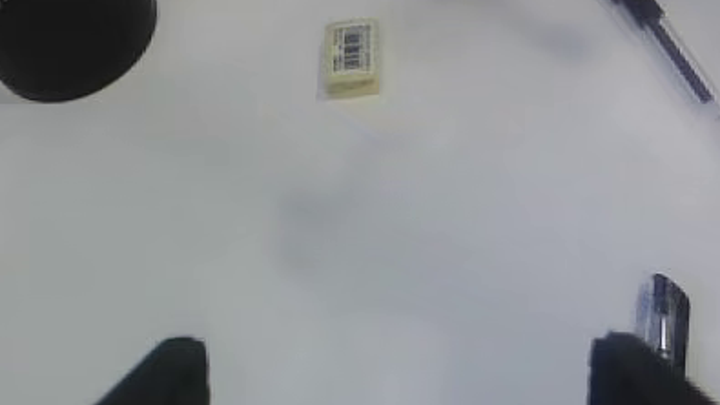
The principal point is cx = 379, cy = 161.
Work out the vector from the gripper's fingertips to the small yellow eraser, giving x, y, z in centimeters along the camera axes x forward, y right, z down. (25.9, -1.4, -8.3)
